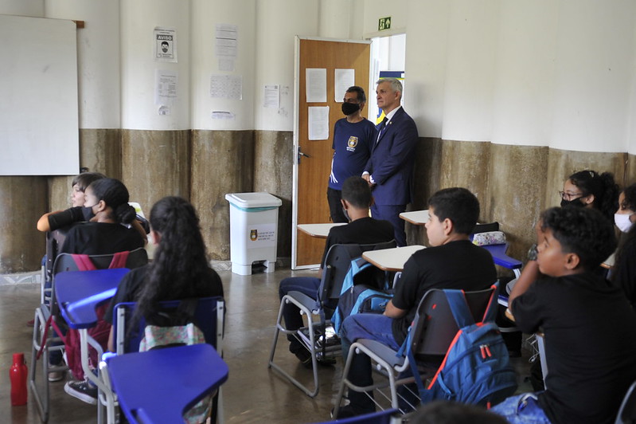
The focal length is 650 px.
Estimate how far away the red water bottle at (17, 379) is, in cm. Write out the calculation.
Endpoints: (18, 352), (18, 406)
Real size ≈ 27.0 cm
Apparent size = 406 − 352 = 54 px
Depth = focal length × real size ÷ apparent size = 650 × 27.0 ÷ 54 = 325.0 cm
